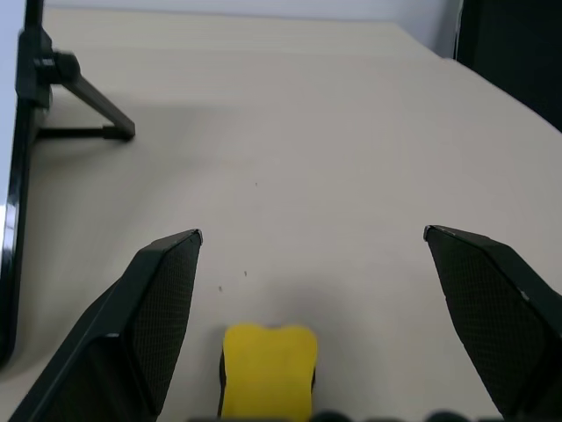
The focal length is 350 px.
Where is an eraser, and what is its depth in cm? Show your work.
Location: (268, 368)
Opposite edges: (219, 370), (314, 374)
Apparent span = sqrt((314 - 219)^2 + (374 - 370)^2) = 95 px
True span: about 3.3 cm
Depth = focal length * true span / apparent span = 350 * 3.3 / 95 = 12.2 cm
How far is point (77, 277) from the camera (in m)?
0.15
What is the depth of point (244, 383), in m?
0.12
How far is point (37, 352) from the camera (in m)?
0.13
